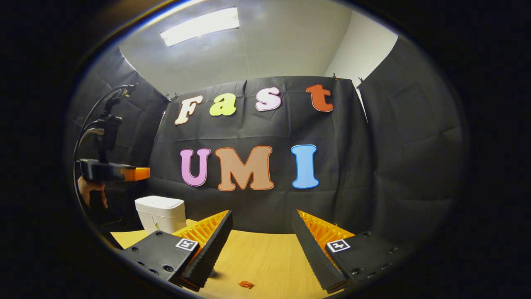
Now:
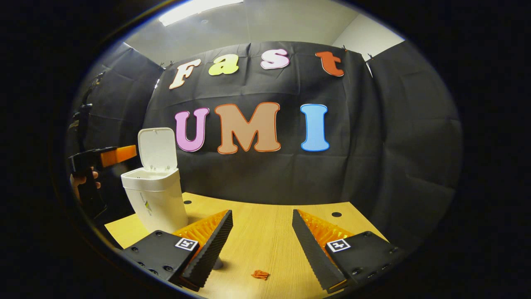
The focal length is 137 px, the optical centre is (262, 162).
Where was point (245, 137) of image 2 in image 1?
[242, 177]
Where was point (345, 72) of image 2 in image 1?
[334, 106]
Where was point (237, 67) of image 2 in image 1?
[234, 108]
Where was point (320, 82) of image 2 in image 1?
[310, 120]
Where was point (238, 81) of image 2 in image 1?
[235, 123]
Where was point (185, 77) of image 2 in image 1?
[188, 114]
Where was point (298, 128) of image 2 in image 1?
[290, 169]
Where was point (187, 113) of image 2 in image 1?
[191, 151]
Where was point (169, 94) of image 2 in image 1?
[174, 129]
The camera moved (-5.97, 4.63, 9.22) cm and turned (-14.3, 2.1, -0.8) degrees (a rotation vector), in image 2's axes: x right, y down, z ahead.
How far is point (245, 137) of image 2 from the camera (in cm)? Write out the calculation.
Same point in image 1: (242, 177)
Lens distortion: small
Corrected for the turn = (242, 177) rotated by (14.3, -2.1, 0.8) degrees = (237, 142)
Shift in x = 237 - 245 = -8 px, too small to triangulate
Depth ≈ 70.2 cm
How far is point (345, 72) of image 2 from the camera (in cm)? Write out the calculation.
Same point in image 1: (334, 106)
Lens distortion: too large to triangulate
Depth ≈ 58.7 cm
